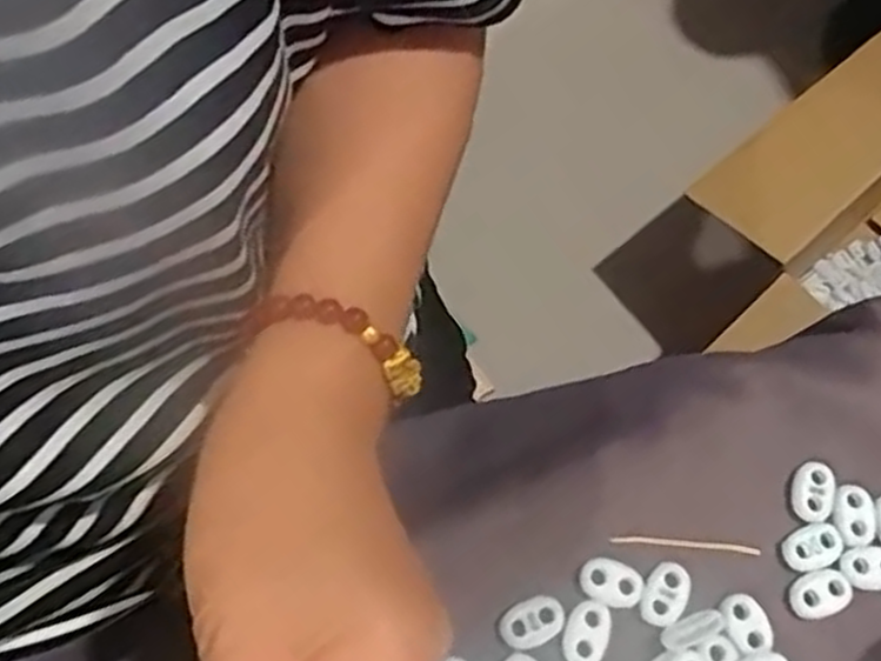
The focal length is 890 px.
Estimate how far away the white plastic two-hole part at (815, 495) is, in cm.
33.0
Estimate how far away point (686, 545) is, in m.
0.318
